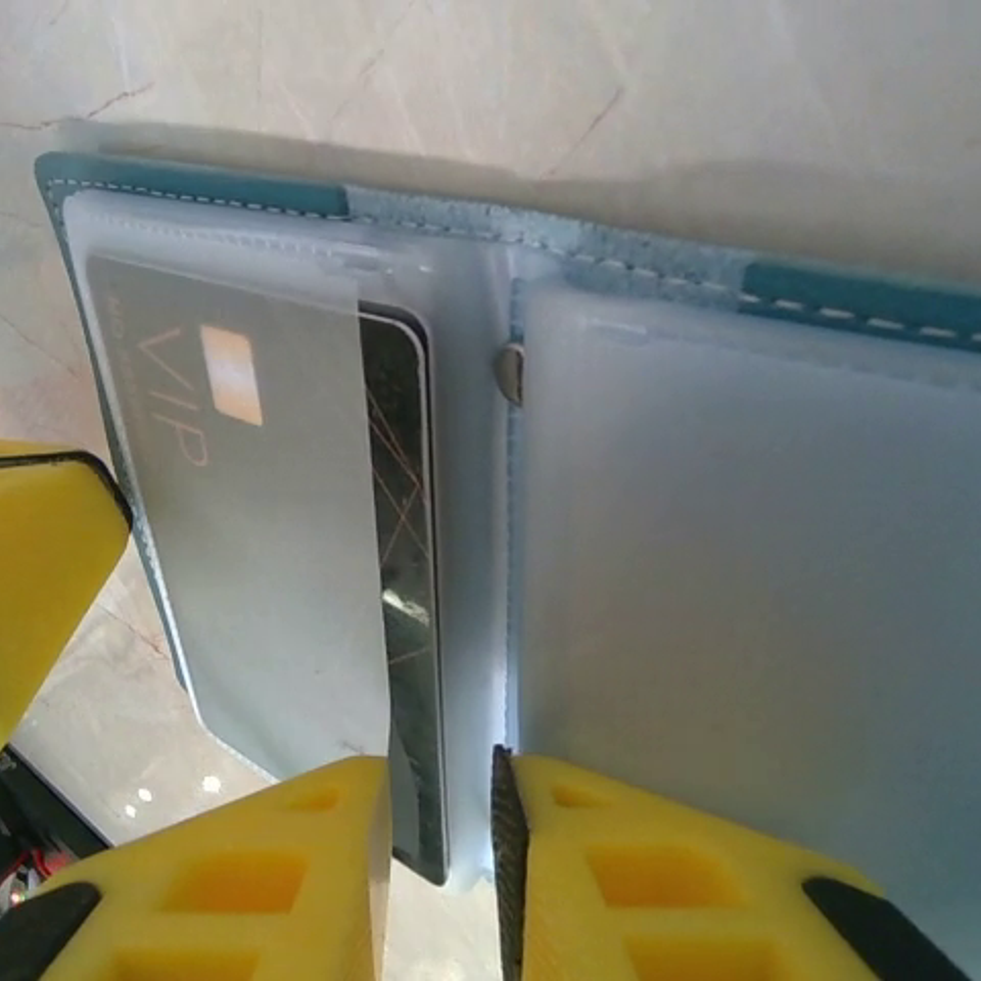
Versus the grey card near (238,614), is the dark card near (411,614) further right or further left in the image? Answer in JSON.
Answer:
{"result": "right"}
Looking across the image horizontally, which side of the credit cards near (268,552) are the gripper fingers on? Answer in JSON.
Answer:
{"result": "right"}
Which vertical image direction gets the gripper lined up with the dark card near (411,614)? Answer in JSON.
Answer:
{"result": "up"}
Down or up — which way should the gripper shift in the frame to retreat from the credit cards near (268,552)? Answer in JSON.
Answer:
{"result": "down"}
